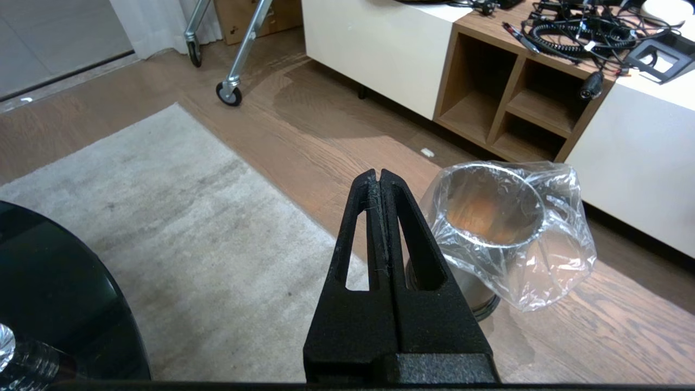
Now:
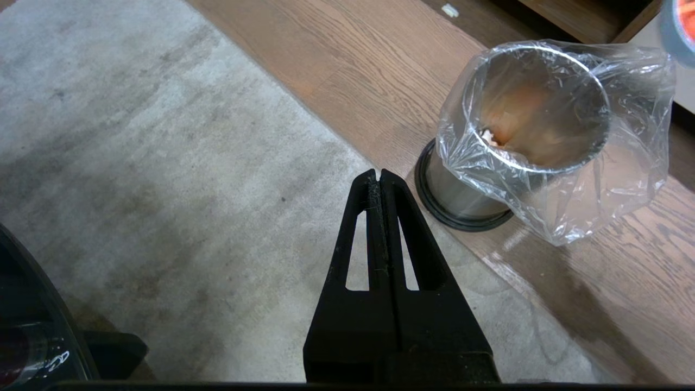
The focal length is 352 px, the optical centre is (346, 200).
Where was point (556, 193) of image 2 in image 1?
[513, 266]
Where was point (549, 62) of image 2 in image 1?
[495, 175]
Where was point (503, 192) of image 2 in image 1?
[471, 266]
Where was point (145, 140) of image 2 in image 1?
[175, 243]
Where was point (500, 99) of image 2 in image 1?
[467, 206]
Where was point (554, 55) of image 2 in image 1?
[497, 170]
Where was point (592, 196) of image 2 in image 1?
[543, 269]
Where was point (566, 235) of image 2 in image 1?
[530, 304]
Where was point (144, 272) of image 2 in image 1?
[152, 360]
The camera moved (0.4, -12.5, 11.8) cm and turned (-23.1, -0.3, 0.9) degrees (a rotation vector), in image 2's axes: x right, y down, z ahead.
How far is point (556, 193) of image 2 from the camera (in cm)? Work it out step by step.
Same point in image 1: (513, 266)
Lens distortion: small
With the camera's turn undone = (513, 266) rotated by (23.1, 0.3, -0.9) degrees = (517, 119)
Shift in y = 119 − 193 = -74 px
Pixels from centre = 119 − 200 = -81 px
Depth = (focal length × move down − pixels from centre × move ahead) / shift = (352 × (-12.5) − (-81) × 11.8) / (-74) = (-4400 − (-955.8)) / (-74) = -3444.2 / (-74) = 46.5 cm
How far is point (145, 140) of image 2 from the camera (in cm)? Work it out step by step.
Same point in image 1: (175, 243)
Lens distortion: small
With the camera's turn undone = (175, 243) rotated by (23.1, 0.3, -0.9) degrees = (171, 101)
Shift in y = 101 − 140 = -39 px
Pixels from centre = 101 − 200 = -99 px
Depth = (focal length × move down − pixels from centre × move ahead) / shift = (352 × (-12.5) − (-99) × 11.8) / (-39) = (-4400 − (-1168.2)) / (-39) = -3231.8 / (-39) = 82.9 cm
